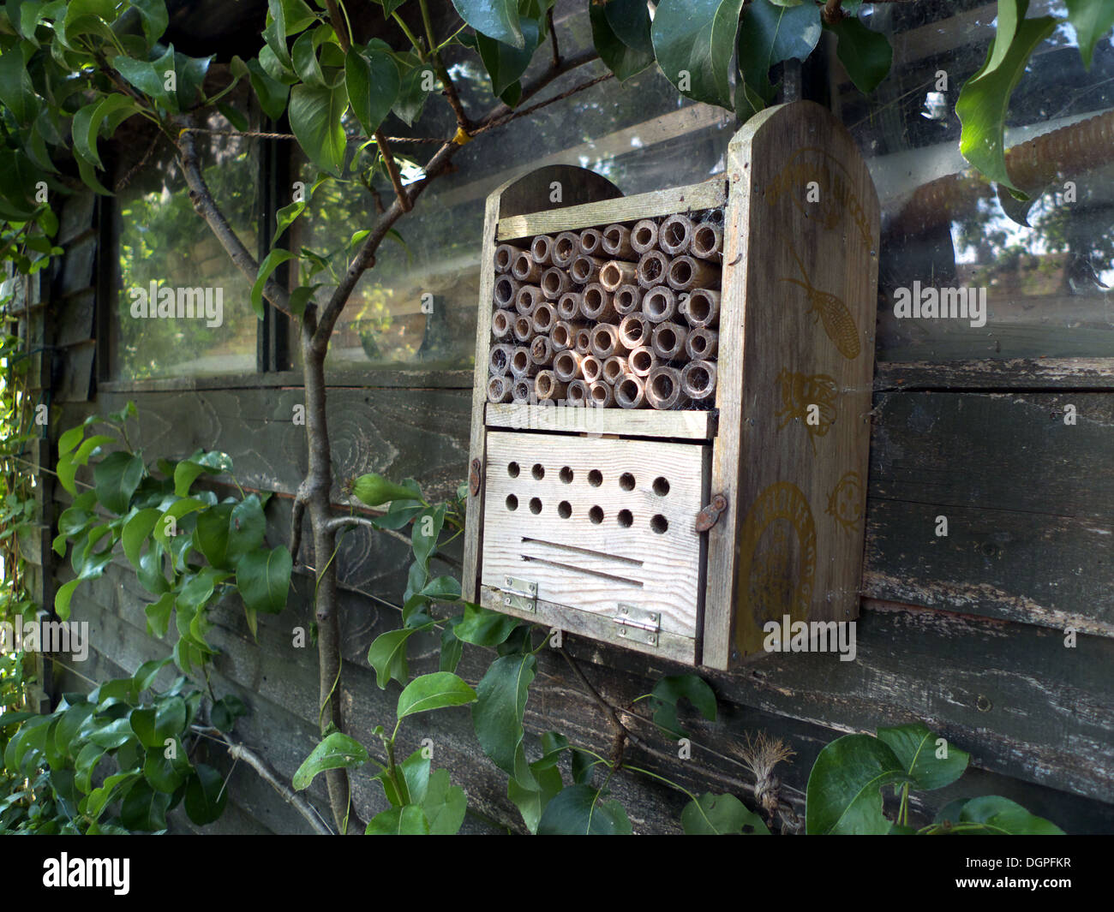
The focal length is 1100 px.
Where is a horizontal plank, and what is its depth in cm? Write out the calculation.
Location: (616, 210)
Endpoints: (496, 232), (725, 192)
Size in pixels = √((725 − 496)² + (232 − 192)²) = 232 px
Real size ≈ 14.7 cm
Distance from the camera = focal length × real size ÷ size in pixels = 1100 × 14.7 ÷ 232 = 69.7 cm
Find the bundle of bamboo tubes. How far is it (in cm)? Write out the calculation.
Location: (609, 316)
Endpoints: (491, 345), (719, 288)
Size in pixels = √((719 − 491)² + (345 − 288)²) = 235 px
Real size ≈ 14.9 cm
Distance from the camera = focal length × real size ÷ size in pixels = 1100 × 14.9 ÷ 235 = 69.7 cm
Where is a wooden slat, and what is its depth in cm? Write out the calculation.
Location: (601, 420)
Endpoints: (486, 415), (713, 426)
Size in pixels = √((713 − 486)² + (426 − 415)²) = 227 px
Real size ≈ 14.4 cm
Distance from the camera = focal length × real size ÷ size in pixels = 1100 × 14.4 ÷ 227 = 69.8 cm
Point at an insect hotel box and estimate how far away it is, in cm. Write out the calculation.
Location: (678, 396)
Endpoints: (615, 640), (767, 110)
Size in pixels = √((767 − 615)² + (640 − 110)²) = 551 px
Real size ≈ 34.3 cm
Distance from the camera = focal length × real size ÷ size in pixels = 1100 × 34.3 ÷ 551 = 68.5 cm
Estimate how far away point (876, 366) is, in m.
0.75
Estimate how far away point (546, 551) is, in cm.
73.2
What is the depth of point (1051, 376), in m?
0.67
